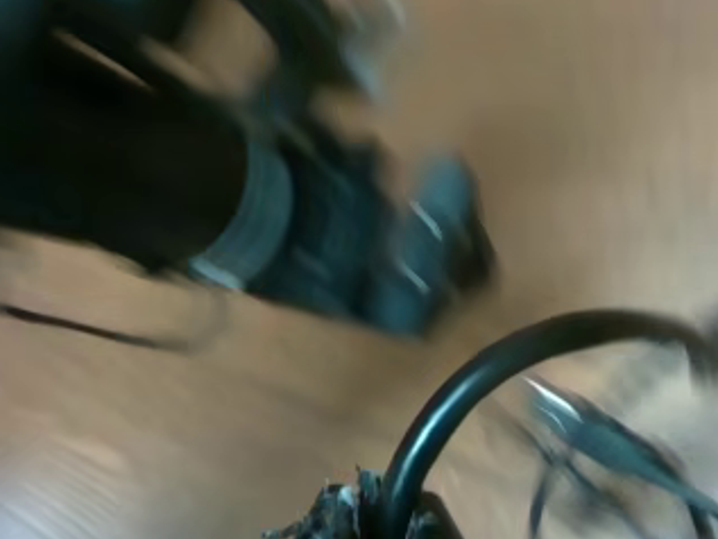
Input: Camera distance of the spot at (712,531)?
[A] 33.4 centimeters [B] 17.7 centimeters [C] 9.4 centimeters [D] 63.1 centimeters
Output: A
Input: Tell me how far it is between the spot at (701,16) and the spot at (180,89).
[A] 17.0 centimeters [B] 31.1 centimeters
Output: B
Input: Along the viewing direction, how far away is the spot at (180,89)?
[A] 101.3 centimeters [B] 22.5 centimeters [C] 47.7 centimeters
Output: B
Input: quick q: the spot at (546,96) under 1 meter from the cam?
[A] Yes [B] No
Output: A
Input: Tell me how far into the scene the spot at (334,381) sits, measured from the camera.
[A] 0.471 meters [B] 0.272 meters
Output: A
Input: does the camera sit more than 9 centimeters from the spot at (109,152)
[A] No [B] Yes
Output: B
